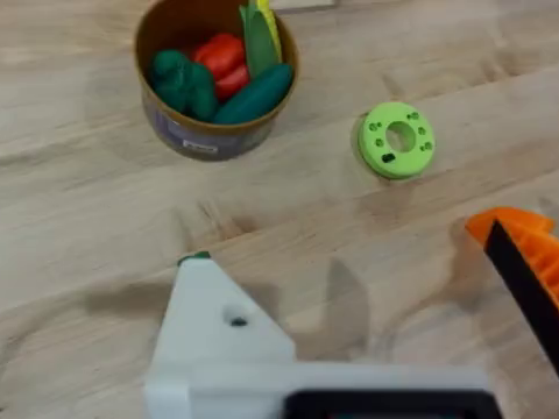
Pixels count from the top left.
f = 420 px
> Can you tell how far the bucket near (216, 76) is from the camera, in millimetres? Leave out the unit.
404
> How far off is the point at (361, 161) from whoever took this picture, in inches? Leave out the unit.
18.7
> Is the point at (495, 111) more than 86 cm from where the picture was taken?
no
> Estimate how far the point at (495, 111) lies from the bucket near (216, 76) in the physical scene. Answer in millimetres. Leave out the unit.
362
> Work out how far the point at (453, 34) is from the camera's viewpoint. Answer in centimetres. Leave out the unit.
55.3
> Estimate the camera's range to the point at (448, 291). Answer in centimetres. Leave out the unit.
46.0
